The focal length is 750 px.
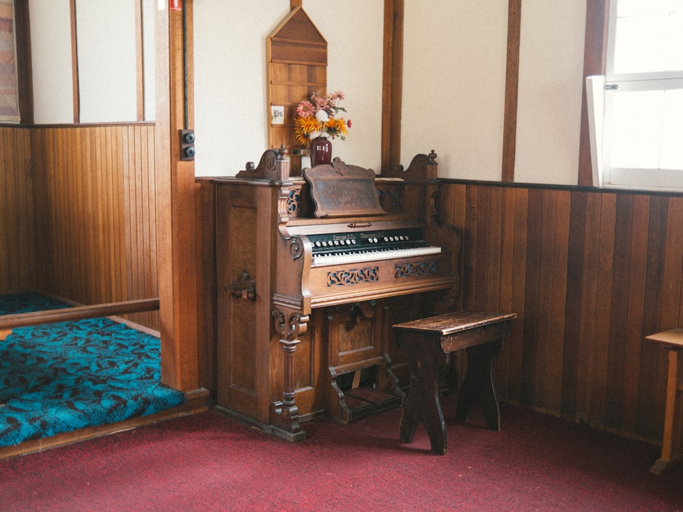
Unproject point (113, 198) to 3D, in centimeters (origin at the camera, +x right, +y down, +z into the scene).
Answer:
(-173, -44, 565)

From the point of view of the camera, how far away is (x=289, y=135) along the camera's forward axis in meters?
4.76

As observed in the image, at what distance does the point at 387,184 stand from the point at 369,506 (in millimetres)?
2155

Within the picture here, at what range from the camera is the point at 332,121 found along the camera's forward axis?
471 cm

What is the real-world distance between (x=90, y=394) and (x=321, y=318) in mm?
1377

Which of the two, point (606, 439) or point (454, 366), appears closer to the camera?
point (606, 439)

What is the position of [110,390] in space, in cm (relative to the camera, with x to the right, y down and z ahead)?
(-133, 78, 430)

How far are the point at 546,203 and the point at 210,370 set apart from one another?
2255mm

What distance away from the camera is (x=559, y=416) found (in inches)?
176

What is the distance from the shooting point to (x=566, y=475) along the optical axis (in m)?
3.65

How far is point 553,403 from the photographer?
4.48 meters

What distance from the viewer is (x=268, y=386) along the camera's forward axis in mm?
4160

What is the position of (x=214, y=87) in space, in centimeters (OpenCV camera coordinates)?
(-75, -100, 439)

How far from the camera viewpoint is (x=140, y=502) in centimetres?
329

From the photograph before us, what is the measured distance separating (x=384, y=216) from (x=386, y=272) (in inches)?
18.6

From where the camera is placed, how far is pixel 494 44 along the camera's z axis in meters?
4.62

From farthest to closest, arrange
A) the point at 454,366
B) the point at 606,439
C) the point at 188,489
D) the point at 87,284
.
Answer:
the point at 87,284 > the point at 454,366 > the point at 606,439 > the point at 188,489

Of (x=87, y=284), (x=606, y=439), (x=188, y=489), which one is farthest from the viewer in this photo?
(x=87, y=284)

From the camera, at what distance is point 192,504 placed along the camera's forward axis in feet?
10.8

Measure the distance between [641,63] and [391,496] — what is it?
2613mm

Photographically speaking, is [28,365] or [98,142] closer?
[28,365]

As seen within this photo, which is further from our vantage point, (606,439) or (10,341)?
(10,341)

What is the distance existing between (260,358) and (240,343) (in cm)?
22
